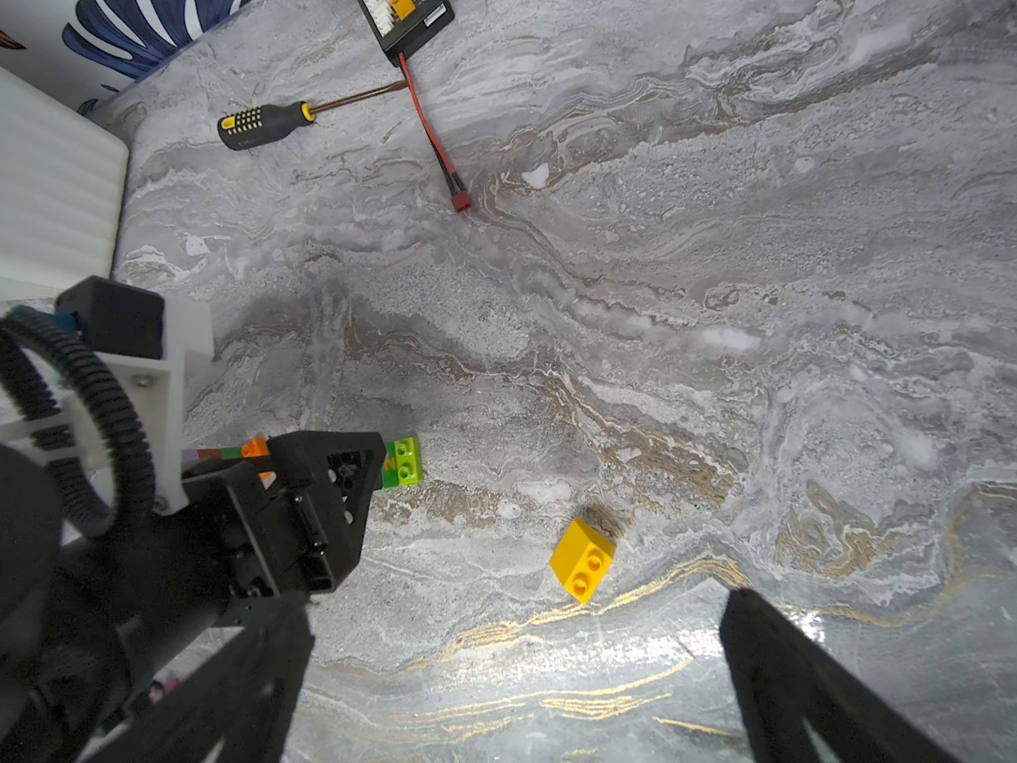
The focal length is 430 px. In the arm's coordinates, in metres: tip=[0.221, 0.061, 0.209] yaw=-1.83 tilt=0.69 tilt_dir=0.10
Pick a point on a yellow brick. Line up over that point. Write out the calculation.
Yellow brick: pixel (583, 560)
Spot straight below the gripper: (609, 510)
Gap right in the image ≈ -0.014 m
Gap up in the image ≈ -0.025 m
Image right, in the arm's axes = (cos(yaw), sin(yaw)) = (cos(-1.83), sin(-1.83)) = (-0.256, -0.967)
Image up, in the arm's axes = (-sin(yaw), cos(yaw)) = (0.967, -0.256)
Move = gap right · image right + gap up · image up = -0.014 · (-0.256, -0.967) + (-0.025) · (0.967, -0.256) = (-0.021, 0.020) m
Goal = tip + move = (0.221, 0.061) + (-0.021, 0.020) = (0.200, 0.081) m
Distance to move = √((-0.021)² + 0.020²) = 0.029 m
Lined up to begin with (within 0.02 m)? 0.029 ≥ 0.02, so no
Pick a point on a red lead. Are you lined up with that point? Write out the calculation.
Red lead: pixel (433, 131)
Spot straight below the gripper: (609, 510)
Gap right in the image ≈ -0.141 m
Gap up in the image ≈ 0.286 m
Image right, in the arm's axes = (cos(yaw), sin(yaw)) = (cos(-1.83), sin(-1.83)) = (-0.256, -0.967)
Image up, in the arm's axes = (-sin(yaw), cos(yaw)) = (0.967, -0.256)
Move = gap right · image right + gap up · image up = -0.141 · (-0.256, -0.967) + 0.286 · (0.967, -0.256) = (0.313, 0.063) m
Goal = tip + move = (0.221, 0.061) + (0.313, 0.063) = (0.534, 0.124) m
Distance to move = √(0.313² + 0.063²) = 0.319 m
Lined up (within 0.02 m)? 0.319 ≥ 0.02, so no
